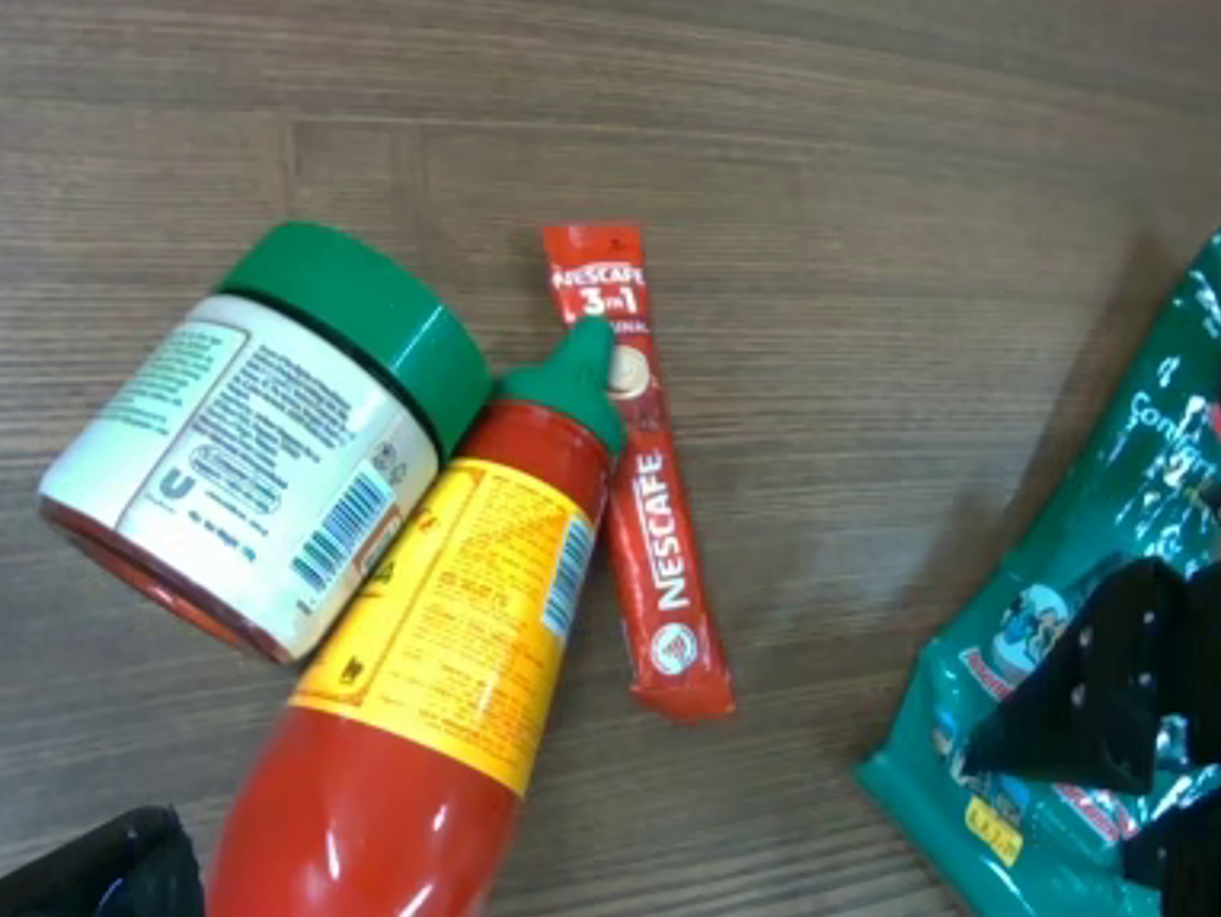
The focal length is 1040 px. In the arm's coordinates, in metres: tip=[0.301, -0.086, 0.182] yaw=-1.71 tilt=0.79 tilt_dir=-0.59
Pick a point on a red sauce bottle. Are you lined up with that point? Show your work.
Red sauce bottle: at (365, 835)
Where the gripper would land if lowered straight down: (429, 799)
Error right in the image ~ -0.012 m
Error up in the image ~ -0.007 m
Image right, in the arm's axes = (cos(yaw), sin(yaw)) = (cos(-1.71), sin(-1.71)) = (-0.139, -0.990)
Image up, in the arm's axes = (-sin(yaw), cos(yaw)) = (0.990, -0.139)
Move = error right * image right + error up * image up = -0.012 * (-0.139, -0.990) + (-0.007) * (0.990, -0.139) = (-0.005, 0.013) m
New position = tip + move = (0.301, -0.086) + (-0.005, 0.013) = (0.296, -0.073) m
Distance to move = sqrt((-0.005)**2 + 0.013**2) = 0.014 m
Lined up (within 0.02 m)? 0.014 < 0.02, so yes
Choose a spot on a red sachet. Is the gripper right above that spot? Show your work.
Red sachet: at (592, 250)
Where the gripper would land if lowered straight down: (429, 799)
Error right in the image ~ 0.047 m
Error up in the image ~ 0.158 m
Image right, in the arm's axes = (cos(yaw), sin(yaw)) = (cos(-1.71), sin(-1.71)) = (-0.139, -0.990)
Image up, in the arm's axes = (-sin(yaw), cos(yaw)) = (0.990, -0.139)
Move = error right * image right + error up * image up = 0.047 * (-0.139, -0.990) + 0.158 * (0.990, -0.139) = (0.150, -0.068) m
New position = tip + move = (0.301, -0.086) + (0.150, -0.068) = (0.451, -0.154) m
Distance to move = sqrt(0.150**2 + (-0.068)**2) = 0.165 m
Lined up (within 0.02 m)? 0.165 >= 0.02, so no
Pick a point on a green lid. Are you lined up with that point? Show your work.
Green lid: at (308, 269)
Where the gripper would land if lowered straight down: (429, 799)
Error right in the image ~ -0.035 m
Error up in the image ~ 0.111 m
Image right, in the arm's axes = (cos(yaw), sin(yaw)) = (cos(-1.71), sin(-1.71)) = (-0.139, -0.990)
Image up, in the arm's axes = (-sin(yaw), cos(yaw)) = (0.990, -0.139)
Move = error right * image right + error up * image up = -0.035 * (-0.139, -0.990) + 0.111 * (0.990, -0.139) = (0.115, 0.019) m
New position = tip + move = (0.301, -0.086) + (0.115, 0.019) = (0.416, -0.067) m
Distance to move = sqrt(0.115**2 + 0.019**2) = 0.117 m
Lined up (within 0.02 m)? 0.117 >= 0.02, so no
